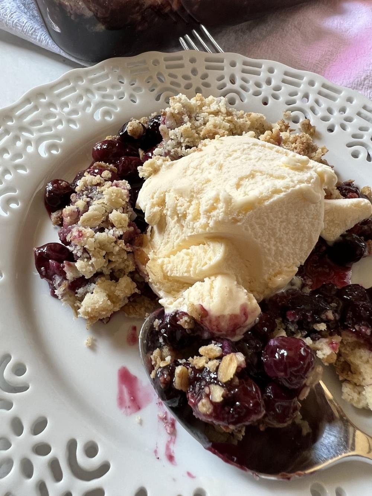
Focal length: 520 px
### What distance separates the cooked blueberry located at [224, 400] from the camera?
140 millimeters

### Length of the cooked blueberry located at [224, 400] (longest side)?
21 millimeters

### How far is the silver fork located at [201, 41] from where the picture was taken?
246 millimeters

